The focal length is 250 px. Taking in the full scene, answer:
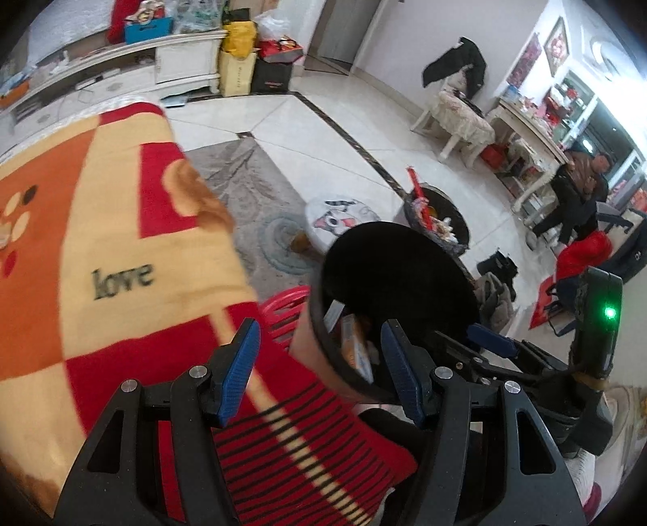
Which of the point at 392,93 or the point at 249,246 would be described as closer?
the point at 249,246

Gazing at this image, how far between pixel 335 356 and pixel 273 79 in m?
1.895

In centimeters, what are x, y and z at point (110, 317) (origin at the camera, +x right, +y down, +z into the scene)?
(-14.8, 3.7, 12.7)

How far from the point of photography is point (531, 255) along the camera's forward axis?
4.940ft

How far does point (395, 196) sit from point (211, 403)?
124.7cm

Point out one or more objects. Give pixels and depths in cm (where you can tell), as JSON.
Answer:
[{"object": "orange carton", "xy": [356, 344]}, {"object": "person", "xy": [578, 194]}, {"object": "red plastic stool", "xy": [283, 312], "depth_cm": 46.8}, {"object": "bin", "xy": [396, 259], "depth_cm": 32.4}]

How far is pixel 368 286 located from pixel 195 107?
151.8 centimetres

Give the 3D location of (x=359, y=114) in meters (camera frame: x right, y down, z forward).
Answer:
(0.305, -1.172, 1.687)

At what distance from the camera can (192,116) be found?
3.615 ft

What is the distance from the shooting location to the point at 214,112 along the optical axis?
117.1 cm

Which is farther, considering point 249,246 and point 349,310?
point 249,246

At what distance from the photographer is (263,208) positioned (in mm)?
876

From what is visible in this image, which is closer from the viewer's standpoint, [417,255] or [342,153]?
[417,255]

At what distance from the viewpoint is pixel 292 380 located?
15.4 cm

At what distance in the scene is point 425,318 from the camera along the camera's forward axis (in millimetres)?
324

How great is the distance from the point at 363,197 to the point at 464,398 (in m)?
1.095

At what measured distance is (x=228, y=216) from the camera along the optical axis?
0.788 ft

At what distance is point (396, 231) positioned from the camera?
0.295 meters
